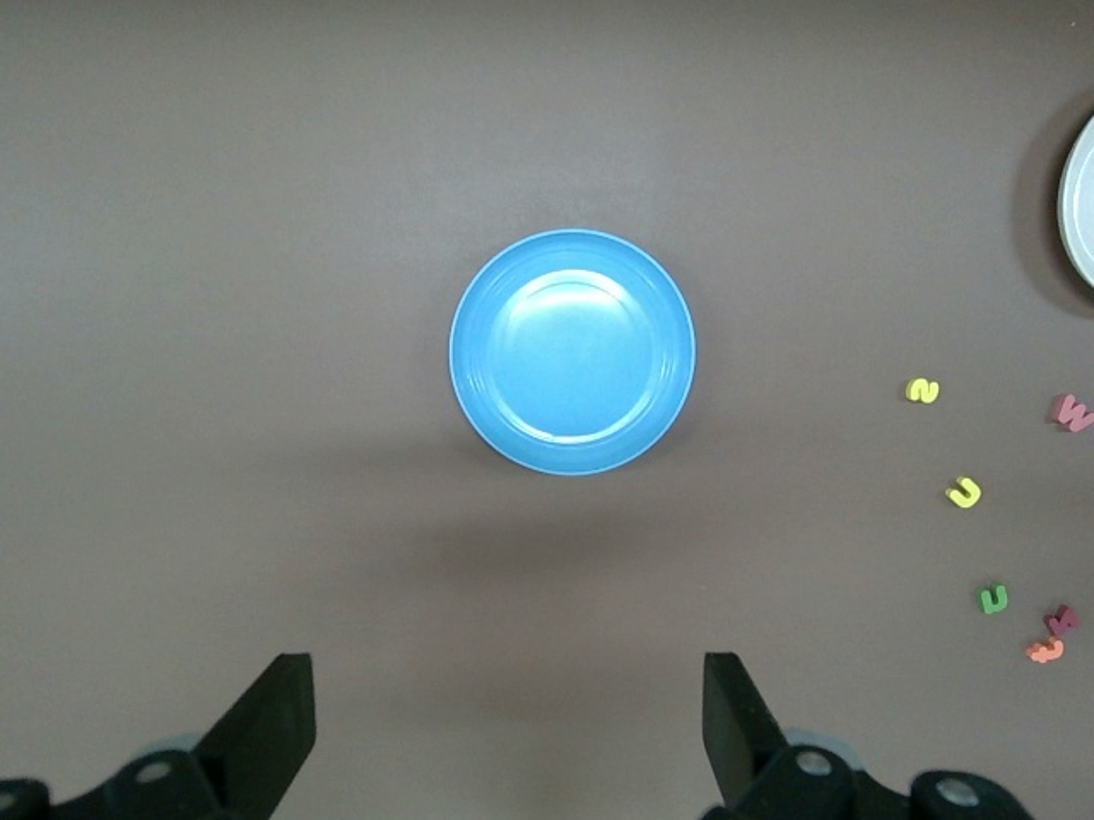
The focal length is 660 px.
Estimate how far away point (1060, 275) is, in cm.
56.4
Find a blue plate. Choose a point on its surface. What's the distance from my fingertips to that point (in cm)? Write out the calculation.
Where the fingertips would meet: pixel (510, 667), depth ~ 16.4 cm
Blue plate: pixel (571, 349), depth ~ 54.7 cm
Ahead = object depth - fingertip depth = 54.7 - 16.4 = 38.3 cm
Right of the fingertips ~ 2.6 cm
Down from the fingertips ~ -11.8 cm
Straight-line distance = sqrt(ahead**2 + right**2 + down**2) = sqrt(38.3**2 + 2.6**2 + (-11.8)**2) = 40.2 cm
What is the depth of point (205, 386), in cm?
54.3
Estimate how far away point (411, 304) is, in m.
0.541
